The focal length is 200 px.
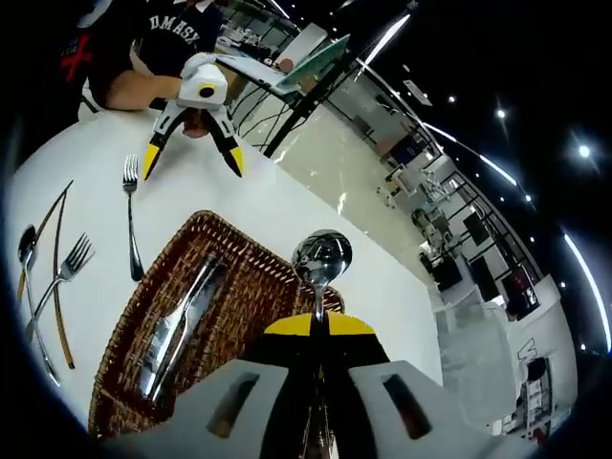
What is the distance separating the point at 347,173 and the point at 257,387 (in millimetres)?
3620

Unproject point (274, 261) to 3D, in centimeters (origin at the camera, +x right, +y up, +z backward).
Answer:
(-5.8, -5.4, -26.8)

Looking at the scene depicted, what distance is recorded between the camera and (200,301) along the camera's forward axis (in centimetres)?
19.5

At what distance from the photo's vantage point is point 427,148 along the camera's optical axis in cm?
507.9

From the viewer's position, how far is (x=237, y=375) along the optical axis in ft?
0.155

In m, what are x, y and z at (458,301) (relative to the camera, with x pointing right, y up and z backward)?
(1.225, -0.695, -1.346)

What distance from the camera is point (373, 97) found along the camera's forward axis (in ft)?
16.045

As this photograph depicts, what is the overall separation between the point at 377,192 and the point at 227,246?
3965mm

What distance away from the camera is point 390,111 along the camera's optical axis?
496.0 cm

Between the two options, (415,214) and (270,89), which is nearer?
(270,89)

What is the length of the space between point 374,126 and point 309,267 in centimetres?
612.4

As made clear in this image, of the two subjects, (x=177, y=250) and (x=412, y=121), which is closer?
(x=177, y=250)

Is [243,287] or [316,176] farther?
[316,176]

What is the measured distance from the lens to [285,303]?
261mm

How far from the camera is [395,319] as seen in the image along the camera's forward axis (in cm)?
45.4

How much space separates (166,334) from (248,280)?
0.137 meters

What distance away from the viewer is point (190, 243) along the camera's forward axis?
0.751ft
